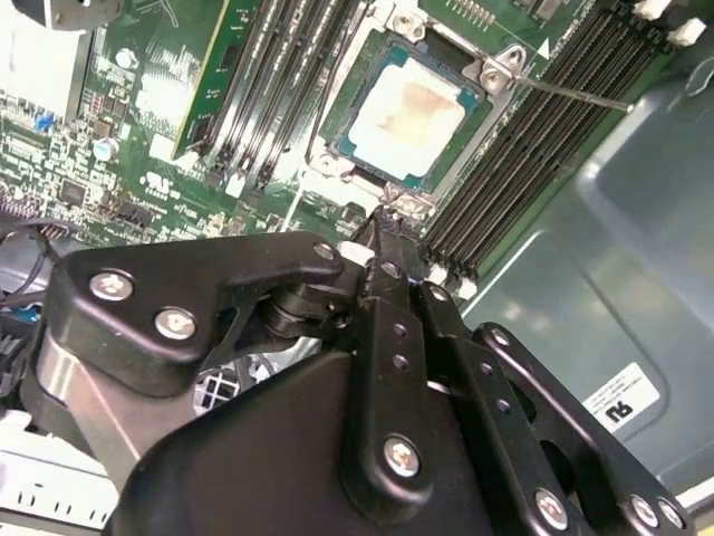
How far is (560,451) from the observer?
3.84 inches

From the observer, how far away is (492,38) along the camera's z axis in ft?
0.618

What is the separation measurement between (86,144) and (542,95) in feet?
0.712

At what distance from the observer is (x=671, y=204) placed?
172 mm

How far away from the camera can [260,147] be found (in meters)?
0.212

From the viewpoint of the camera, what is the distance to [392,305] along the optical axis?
0.100 metres

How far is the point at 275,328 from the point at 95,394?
0.159 ft

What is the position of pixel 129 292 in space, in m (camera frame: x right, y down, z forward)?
(-0.036, 0.004, 0.070)

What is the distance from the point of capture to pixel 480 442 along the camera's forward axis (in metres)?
0.077

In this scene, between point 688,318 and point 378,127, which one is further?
point 378,127

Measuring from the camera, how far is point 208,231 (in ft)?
0.791

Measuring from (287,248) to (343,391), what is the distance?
0.139 ft

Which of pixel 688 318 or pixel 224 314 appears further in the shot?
pixel 688 318

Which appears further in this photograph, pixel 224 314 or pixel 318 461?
pixel 224 314

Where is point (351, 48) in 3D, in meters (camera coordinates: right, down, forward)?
(-0.001, -0.093, 0.189)

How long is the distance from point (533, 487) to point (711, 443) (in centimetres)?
9.6

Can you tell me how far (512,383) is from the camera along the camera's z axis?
108 millimetres
